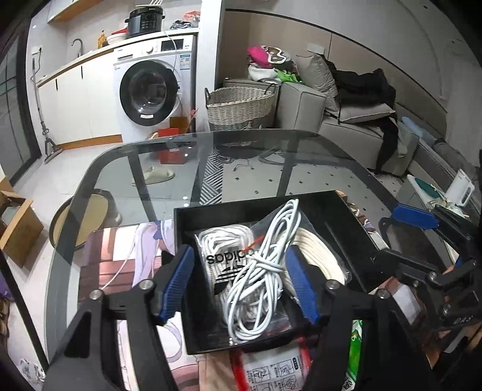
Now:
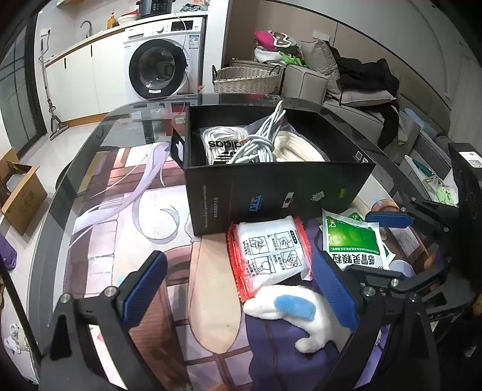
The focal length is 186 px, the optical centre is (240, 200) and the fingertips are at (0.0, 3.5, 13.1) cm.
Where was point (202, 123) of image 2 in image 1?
[197, 221]
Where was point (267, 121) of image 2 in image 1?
[275, 226]
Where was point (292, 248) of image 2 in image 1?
[292, 374]
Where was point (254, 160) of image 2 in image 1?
[259, 289]
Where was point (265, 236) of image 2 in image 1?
[268, 366]
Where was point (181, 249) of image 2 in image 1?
[188, 367]
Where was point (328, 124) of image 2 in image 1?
[344, 208]
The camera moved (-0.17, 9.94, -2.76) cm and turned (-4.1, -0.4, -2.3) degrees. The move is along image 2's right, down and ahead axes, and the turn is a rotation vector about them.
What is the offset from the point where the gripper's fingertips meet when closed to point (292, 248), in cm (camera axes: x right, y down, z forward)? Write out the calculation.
Same point in image 1: (292, 374)
Lens distortion: too large to triangulate
Depth ≈ 13.3 cm
Right of the camera ≈ 3.9 cm
Down from the camera ≈ 3.7 cm
From the fingertips = (right, down, depth) − fingertips = (3.9, 3.7, 13.3) − (0.0, 3.5, 13.1) = (3.9, 0.2, 0.2) cm
Would the fingertips close on that exact spot? maybe
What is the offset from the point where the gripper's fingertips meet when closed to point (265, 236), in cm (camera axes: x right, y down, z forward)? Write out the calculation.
Same point in image 1: (268, 366)
Lens distortion: too large to triangulate
Depth ≈ 13.9 cm
Right of the camera ≈ 2.0 cm
Down from the camera ≈ 2.8 cm
From the fingertips = (right, down, depth) − fingertips = (2.0, 2.8, 13.9) − (0.0, 3.5, 13.1) = (2.0, -0.7, 0.8) cm
Would the fingertips close on that exact spot? maybe
